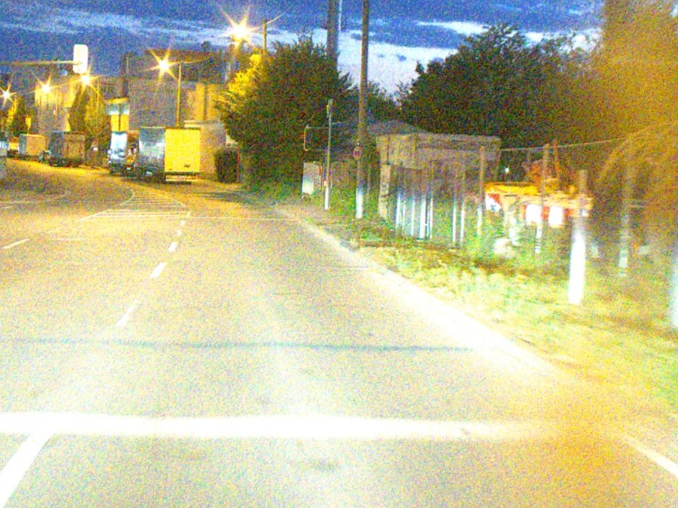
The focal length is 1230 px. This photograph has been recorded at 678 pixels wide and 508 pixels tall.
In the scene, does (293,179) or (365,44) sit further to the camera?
(293,179)

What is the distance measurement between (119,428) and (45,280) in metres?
10.2

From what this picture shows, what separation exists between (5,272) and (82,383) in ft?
32.8

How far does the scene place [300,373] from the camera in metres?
9.69

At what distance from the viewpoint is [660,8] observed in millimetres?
44835

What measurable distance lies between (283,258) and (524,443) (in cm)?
1588

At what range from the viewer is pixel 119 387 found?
8.83 meters

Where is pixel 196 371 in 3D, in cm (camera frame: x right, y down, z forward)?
(-111, 88, 967)

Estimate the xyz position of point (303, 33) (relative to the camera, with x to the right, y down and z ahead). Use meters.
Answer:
(-1.94, -11.71, 68.31)

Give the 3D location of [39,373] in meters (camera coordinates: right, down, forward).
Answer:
(-2.31, 0.88, 9.47)

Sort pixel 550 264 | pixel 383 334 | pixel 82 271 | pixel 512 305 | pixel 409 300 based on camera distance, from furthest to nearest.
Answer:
pixel 82 271 > pixel 550 264 > pixel 409 300 > pixel 512 305 > pixel 383 334

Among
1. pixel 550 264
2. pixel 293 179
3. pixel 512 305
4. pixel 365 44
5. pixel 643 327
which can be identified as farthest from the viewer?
pixel 293 179

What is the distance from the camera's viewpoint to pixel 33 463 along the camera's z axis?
6437 millimetres

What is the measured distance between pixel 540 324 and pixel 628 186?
11.4ft

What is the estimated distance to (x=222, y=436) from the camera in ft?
23.8

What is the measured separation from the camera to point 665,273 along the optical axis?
1355cm

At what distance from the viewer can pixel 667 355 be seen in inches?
377

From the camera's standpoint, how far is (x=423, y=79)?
79327 mm

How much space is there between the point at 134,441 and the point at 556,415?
290 centimetres

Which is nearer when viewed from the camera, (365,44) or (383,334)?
(383,334)

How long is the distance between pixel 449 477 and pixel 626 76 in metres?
41.5

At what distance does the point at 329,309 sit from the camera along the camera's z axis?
48.3 ft

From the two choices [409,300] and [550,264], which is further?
[550,264]
